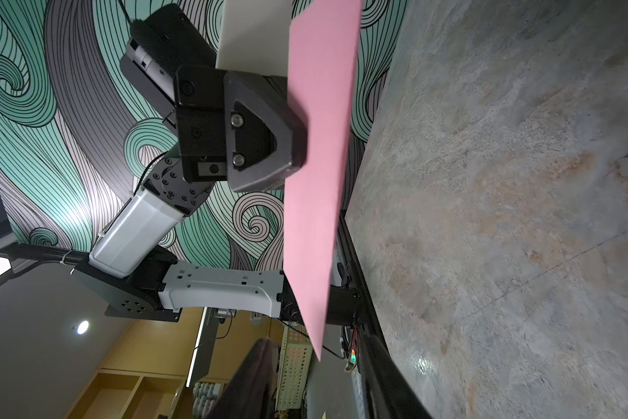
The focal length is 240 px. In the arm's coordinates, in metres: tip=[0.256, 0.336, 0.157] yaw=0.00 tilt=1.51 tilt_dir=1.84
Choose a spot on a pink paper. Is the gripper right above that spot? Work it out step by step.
Pink paper: pixel (317, 46)
Where the gripper would land: (619, 378)
Error right in the picture ≈ 0.083 m (measured in the arm's xy plane; from this camera angle, the point appears left of the landing spot)
Error up in the picture ≈ 0.058 m
Picture right, in the arm's axes = (cos(yaw), sin(yaw)) = (cos(0.00), sin(0.00)) = (1.000, 0.000)
Picture up, in the arm's axes = (-sin(yaw), cos(yaw)) = (0.000, 1.000)
Move = error right · picture right + error up · picture up = 0.083 · (1.000, 0.000) + 0.058 · (0.000, 1.000) = (0.083, 0.058) m
Target = tip + move = (0.256, 0.336) + (0.083, 0.058) = (0.339, 0.394) m
Distance to move = √(0.083² + 0.058²) = 0.101 m
Lined up (within 0.02 m)? 0.101 ≥ 0.02, so no
